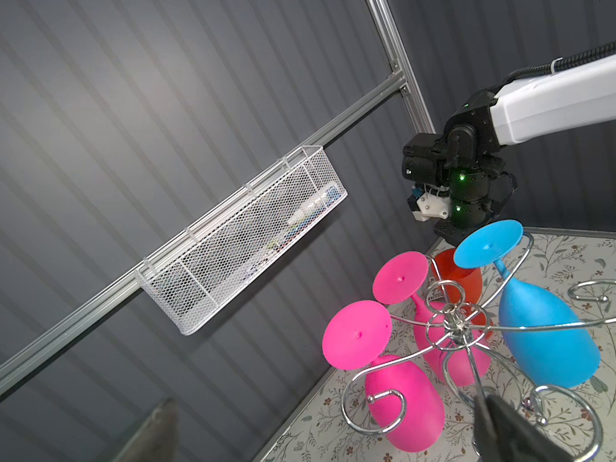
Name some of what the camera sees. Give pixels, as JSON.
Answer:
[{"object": "chrome wine glass rack", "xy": [451, 320]}]

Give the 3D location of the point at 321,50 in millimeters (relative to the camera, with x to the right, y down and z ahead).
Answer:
(34, -391, 717)

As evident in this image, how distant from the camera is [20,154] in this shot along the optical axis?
0.492 m

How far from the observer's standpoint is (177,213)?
0.599 m

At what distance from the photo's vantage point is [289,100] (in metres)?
0.688

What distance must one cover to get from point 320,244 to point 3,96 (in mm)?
590

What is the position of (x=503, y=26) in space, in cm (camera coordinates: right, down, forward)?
(39.7, -38.4, 59.9)

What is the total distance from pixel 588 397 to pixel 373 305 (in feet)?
1.320

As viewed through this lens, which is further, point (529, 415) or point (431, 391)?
point (529, 415)

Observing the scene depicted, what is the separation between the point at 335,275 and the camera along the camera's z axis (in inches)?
30.92

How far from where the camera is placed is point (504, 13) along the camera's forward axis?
1.922 ft

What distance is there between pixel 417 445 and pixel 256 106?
615mm

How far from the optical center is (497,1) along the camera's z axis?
0.584m

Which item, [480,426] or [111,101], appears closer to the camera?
[480,426]

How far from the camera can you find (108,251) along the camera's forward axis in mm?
553

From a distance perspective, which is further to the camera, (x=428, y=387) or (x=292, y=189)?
(x=292, y=189)

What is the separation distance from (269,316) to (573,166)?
75.3cm

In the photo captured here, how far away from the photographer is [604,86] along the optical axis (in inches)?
11.00
